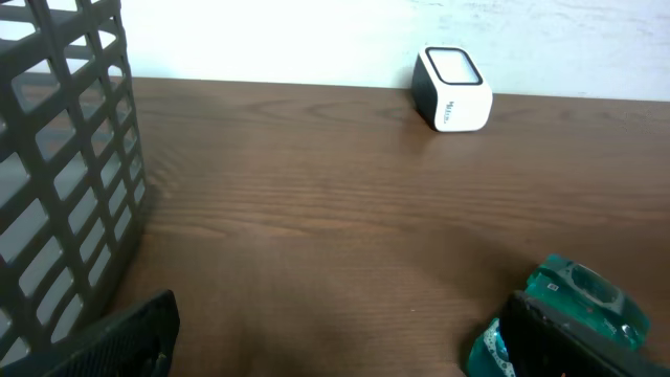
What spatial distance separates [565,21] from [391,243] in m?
0.532

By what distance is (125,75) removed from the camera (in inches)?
8.44

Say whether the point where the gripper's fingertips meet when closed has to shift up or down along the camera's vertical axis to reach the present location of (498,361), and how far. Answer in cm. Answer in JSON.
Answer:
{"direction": "down", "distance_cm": 7.0}

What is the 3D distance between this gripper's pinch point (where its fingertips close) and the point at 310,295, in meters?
0.175

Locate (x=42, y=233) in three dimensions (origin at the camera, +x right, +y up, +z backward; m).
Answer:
(-0.129, -0.019, -0.147)

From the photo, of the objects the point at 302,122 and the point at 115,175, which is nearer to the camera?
the point at 115,175

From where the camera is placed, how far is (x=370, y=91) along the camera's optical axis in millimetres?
579

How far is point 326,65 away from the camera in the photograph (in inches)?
22.09

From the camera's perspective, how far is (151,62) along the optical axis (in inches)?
20.75

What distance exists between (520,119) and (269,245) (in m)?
0.469

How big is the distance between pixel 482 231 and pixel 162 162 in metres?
0.345

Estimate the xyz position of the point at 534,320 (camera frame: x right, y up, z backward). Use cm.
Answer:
(4.7, -3.1, -8.0)

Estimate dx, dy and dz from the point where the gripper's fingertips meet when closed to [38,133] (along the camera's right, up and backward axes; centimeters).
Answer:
(-13.1, 5.8, -5.3)

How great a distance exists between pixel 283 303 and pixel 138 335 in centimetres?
18.0

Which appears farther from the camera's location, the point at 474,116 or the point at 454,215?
the point at 474,116

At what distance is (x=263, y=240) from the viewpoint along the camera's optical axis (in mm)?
300

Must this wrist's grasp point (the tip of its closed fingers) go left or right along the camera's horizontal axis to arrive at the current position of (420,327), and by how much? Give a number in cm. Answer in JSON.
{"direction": "right", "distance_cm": 6.3}

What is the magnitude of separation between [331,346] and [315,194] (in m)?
0.161

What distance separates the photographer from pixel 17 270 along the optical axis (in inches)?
5.26

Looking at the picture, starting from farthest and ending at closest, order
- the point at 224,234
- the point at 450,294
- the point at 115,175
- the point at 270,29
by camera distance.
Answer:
the point at 270,29
the point at 224,234
the point at 450,294
the point at 115,175

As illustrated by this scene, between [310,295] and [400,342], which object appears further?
[310,295]

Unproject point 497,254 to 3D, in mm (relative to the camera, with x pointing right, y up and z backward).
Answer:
(150, -61, -315)

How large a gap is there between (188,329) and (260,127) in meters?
0.284

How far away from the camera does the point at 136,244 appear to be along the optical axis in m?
0.277

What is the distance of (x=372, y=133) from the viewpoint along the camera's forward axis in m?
0.467

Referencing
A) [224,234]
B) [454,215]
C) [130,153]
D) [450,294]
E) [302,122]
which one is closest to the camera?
[130,153]

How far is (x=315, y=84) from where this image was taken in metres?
0.579
